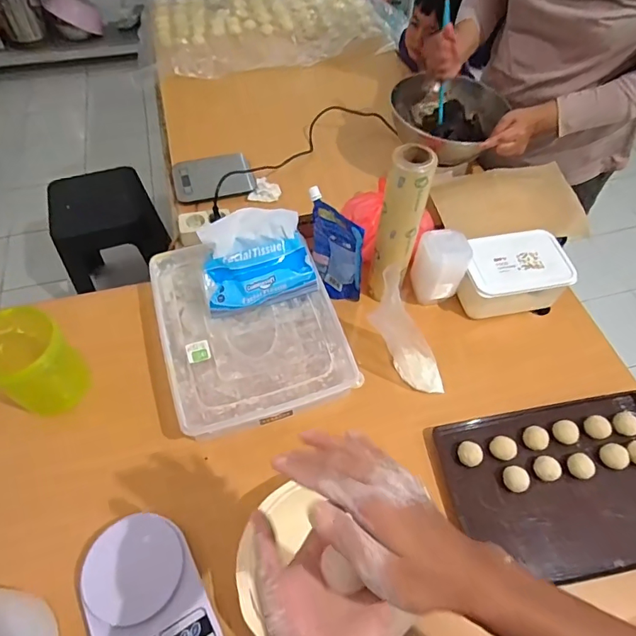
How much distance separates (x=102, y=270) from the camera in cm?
173.3

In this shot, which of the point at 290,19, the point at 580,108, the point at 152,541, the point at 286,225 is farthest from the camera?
the point at 290,19

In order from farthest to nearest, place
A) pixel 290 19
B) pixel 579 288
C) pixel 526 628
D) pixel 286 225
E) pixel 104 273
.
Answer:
pixel 579 288 > pixel 104 273 > pixel 290 19 > pixel 286 225 > pixel 526 628

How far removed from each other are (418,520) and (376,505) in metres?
0.033

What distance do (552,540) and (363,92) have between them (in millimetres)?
1121

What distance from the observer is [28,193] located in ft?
7.044

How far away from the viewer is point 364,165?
1100mm

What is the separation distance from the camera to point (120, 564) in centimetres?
60.0

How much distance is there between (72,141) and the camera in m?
2.376

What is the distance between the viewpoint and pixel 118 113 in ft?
7.355

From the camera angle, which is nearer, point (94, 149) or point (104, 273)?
point (104, 273)

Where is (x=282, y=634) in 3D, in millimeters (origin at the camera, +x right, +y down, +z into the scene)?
(-24, 212, 311)

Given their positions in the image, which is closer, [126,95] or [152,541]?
[152,541]

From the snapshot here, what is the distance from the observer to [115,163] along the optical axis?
227.9cm

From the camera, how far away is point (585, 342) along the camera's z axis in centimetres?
84.8

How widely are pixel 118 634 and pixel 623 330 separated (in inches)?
72.85

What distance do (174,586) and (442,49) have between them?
1027mm

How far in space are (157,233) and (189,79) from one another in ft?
1.576

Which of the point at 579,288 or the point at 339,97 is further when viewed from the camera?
the point at 579,288

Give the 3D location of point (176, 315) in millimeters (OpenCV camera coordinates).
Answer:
(-241, -4, 787)

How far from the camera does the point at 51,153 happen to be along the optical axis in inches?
89.52

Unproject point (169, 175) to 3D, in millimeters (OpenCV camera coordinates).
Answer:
(-337, -323, 1050)

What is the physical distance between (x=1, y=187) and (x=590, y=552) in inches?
97.79
